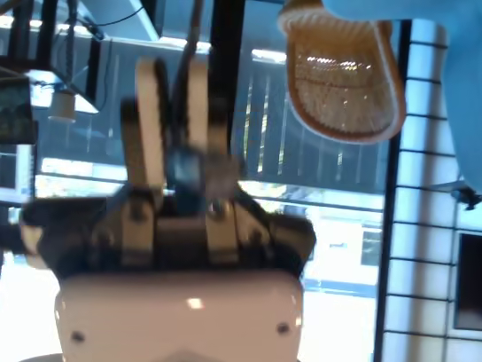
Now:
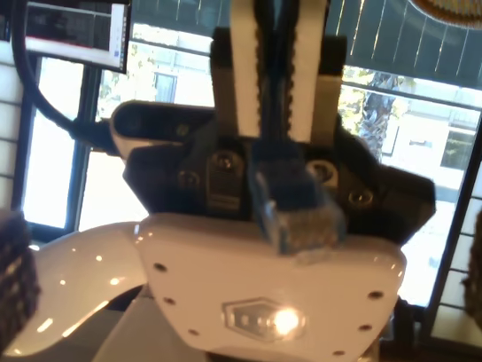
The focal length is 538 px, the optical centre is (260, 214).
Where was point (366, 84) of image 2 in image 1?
[279, 197]
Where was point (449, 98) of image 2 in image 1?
[354, 203]
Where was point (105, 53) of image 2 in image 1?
[12, 191]
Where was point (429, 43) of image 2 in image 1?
[327, 158]
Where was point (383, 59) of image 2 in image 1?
[289, 175]
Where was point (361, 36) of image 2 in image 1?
[267, 156]
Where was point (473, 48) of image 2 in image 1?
[367, 159]
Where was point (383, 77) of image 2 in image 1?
[293, 189]
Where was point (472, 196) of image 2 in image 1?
[389, 293]
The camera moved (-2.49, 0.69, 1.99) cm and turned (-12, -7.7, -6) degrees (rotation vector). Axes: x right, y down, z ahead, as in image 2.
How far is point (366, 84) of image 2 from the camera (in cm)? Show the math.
Same point in image 1: (279, 197)
Lens distortion: small
Corrected for the turn = (279, 197) rotated by (12, 7.7, 6) degrees = (362, 87)
Shift in x = 362 − 366 = -4 px, too small to triangulate
Estimated depth ≈ 261.4 cm
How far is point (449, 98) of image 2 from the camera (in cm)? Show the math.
Same point in image 1: (354, 203)
Lens distortion: small
Corrected for the turn = (354, 203) rotated by (12, 7.7, 6) degrees = (441, 100)
Shift in x = 441 − 449 = -8 px, too small to triangulate
Estimated depth ≈ 238.2 cm
